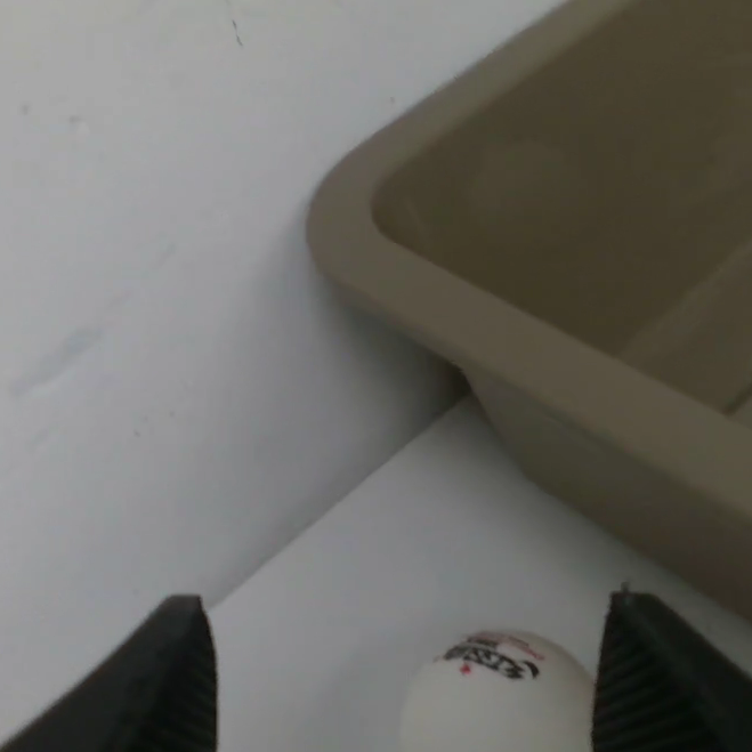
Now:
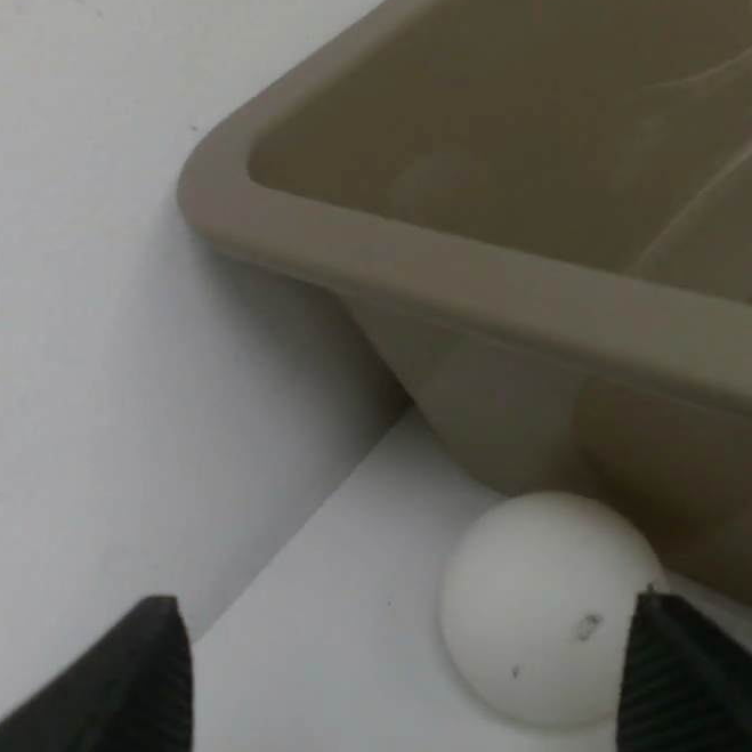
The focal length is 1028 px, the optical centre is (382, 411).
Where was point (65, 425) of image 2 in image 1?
[248, 340]
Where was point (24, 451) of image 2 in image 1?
[214, 358]
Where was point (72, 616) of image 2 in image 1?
[225, 492]
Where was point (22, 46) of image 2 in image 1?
[274, 28]
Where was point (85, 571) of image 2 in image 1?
[240, 457]
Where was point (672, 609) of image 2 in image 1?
on the gripper
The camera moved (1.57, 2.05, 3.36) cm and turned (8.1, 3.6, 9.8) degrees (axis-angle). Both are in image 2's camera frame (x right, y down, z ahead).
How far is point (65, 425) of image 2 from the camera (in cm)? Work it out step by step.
Same point in image 1: (248, 340)
Lens distortion: small
Without the rotation = (248, 340) rotated by (-8.1, -3.6, -9.8) degrees = (184, 515)
Shift in x = 184 - 65 = 119 px
Pixels from centre = 184 - 382 = -198 px
Depth = (focal length * move right - pixels from centre * move ahead) / shift = (1028 * 1.57 - (-198) * 3.36) / 119 = (1613.96 - (-665.28)) / 119 = 2279.24 / 119 = 19.2 cm
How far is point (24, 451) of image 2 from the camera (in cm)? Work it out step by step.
Same point in image 1: (214, 358)
Lens distortion: small
Without the rotation = (214, 358) rotated by (-8.1, -3.6, -9.8) degrees = (152, 539)
Shift in x = 152 - 24 = 128 px
Pixels from centre = 152 - 382 = -230 px
Depth = (focal length * move right - pixels from centre * move ahead) / shift = (1028 * 1.57 - (-230) * 3.36) / 128 = (1613.96 - (-772.8)) / 128 = 2386.76 / 128 = 18.6 cm
